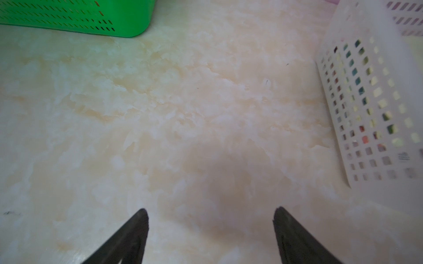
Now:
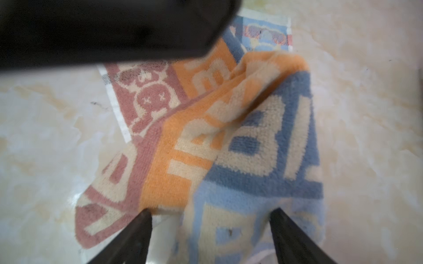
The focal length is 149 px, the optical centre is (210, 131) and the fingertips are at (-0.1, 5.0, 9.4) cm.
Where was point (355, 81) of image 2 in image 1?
[257, 96]
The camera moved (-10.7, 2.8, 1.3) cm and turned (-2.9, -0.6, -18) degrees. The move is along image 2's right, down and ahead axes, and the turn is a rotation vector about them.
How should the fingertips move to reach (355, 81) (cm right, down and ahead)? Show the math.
Same point in image 1: (257, 96)
Lens distortion: small
Corrected for the turn = (257, 96) rotated by (2.9, 0.6, 18) degrees = (269, 105)
Disparity in x = 269 − 355 = -86 px
Pixels from centre = 269 − 210 = 59 px
Depth = (focal length × move right − pixels from centre × move ahead) / disparity = (149 × (-10.7) − 59 × 1.3) / (-86) = (-1594.3 − 76.7) / (-86) = -1671 / (-86) = 19.4 cm
Right of the camera ≈ 19.0 cm
Down from the camera ≈ -6.2 cm
From the fingertips = (right, down, depth) − fingertips = (19.0, -6.2, 19.4) − (-0.1, 5.0, 9.4) = (19.1, -11.2, 10.0) cm
Would the fingertips close on that exact spot? no
